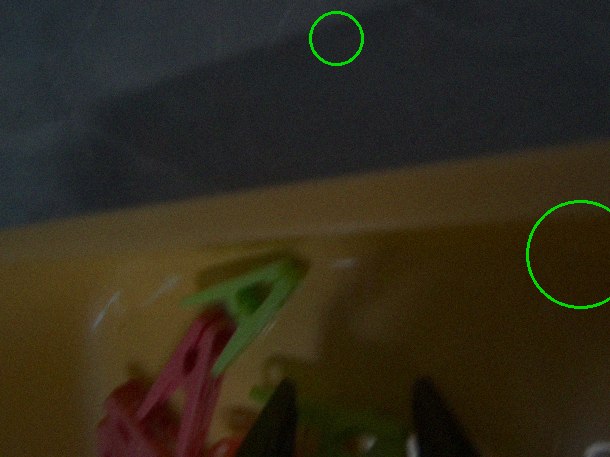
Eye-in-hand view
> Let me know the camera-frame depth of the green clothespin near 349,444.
10.1 centimeters
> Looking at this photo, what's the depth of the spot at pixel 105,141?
15.2 centimeters
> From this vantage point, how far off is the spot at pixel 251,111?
11.7 centimeters
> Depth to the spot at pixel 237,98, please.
12.0 centimeters
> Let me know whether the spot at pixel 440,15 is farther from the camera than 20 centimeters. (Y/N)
N
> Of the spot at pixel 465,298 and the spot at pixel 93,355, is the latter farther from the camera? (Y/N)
Y
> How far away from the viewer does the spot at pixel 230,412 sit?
12.6 centimeters
